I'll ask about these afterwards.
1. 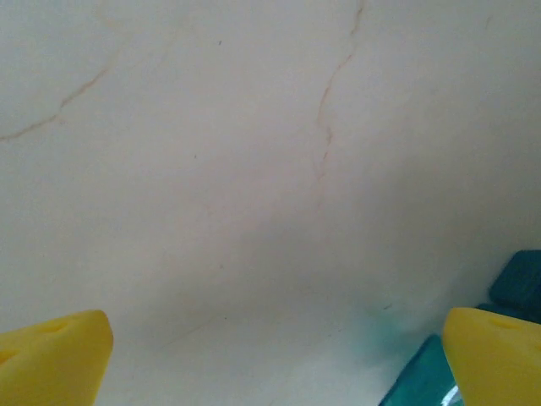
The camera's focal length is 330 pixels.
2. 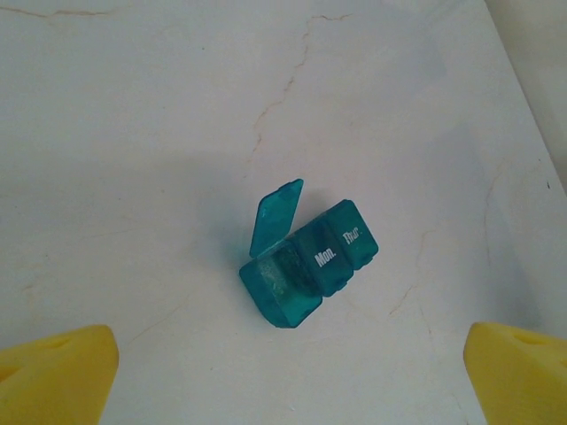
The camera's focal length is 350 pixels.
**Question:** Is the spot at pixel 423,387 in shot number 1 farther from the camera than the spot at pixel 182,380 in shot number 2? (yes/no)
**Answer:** no

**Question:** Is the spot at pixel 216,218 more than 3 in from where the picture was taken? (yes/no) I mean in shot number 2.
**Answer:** yes

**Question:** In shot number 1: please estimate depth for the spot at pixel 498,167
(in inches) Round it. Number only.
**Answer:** 6

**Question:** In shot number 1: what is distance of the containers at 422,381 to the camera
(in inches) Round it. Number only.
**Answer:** 5

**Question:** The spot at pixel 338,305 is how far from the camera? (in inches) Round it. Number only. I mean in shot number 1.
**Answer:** 5

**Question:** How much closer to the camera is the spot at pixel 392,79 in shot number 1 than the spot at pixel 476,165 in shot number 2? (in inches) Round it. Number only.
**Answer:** 9

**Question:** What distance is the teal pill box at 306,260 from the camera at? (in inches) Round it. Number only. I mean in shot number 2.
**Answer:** 7

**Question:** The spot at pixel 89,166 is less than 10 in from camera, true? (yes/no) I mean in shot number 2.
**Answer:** yes

